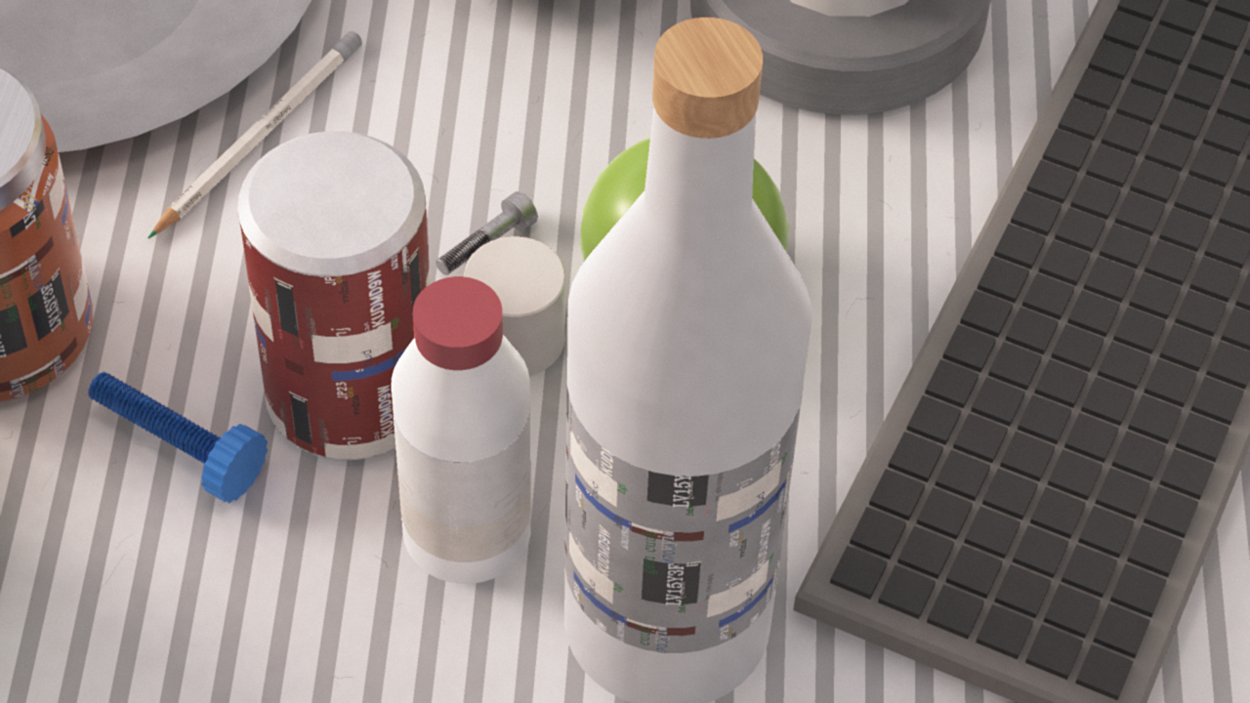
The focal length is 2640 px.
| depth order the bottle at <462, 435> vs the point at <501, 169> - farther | point at <501, 169> |
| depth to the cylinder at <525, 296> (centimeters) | 100.6 |
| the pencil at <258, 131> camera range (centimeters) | 109.5 |
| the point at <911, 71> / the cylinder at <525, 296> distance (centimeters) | 20.7 |
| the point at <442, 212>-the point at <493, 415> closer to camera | point at <493, 415> |
